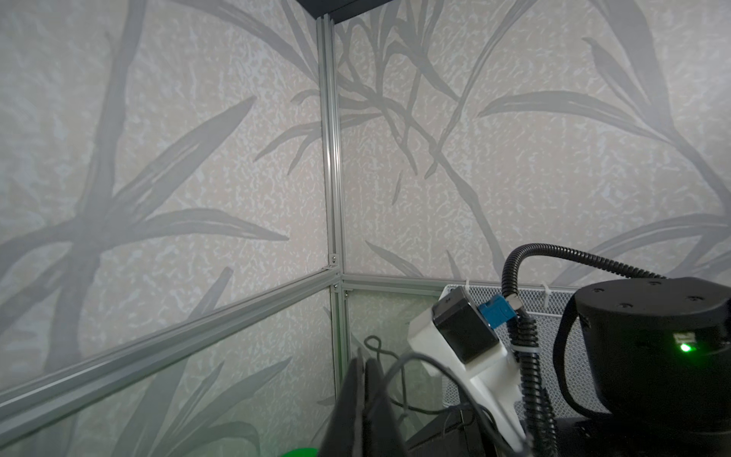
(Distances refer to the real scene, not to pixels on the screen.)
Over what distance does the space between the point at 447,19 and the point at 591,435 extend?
61.3 cm

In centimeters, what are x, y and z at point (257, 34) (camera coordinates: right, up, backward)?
(-18.6, 31.6, -44.6)

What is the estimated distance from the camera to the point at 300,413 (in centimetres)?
53.9

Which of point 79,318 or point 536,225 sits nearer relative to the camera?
point 79,318

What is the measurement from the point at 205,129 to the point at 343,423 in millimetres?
417

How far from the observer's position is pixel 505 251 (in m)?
0.491

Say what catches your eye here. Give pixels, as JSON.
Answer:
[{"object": "thin black cable", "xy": [413, 354]}]

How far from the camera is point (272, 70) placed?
478 millimetres

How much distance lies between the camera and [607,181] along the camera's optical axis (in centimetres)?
41.9

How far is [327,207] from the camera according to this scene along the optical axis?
623 mm

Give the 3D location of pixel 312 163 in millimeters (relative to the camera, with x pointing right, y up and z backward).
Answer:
(-118, 135, -581)

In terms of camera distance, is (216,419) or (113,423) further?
(216,419)

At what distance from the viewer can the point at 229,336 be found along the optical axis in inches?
15.78

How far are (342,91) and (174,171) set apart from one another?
0.418m

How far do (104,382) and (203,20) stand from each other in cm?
43.1

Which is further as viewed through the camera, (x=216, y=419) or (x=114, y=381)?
(x=216, y=419)

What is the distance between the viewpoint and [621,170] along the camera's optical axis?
411 mm

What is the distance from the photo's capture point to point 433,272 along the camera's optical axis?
55.3cm
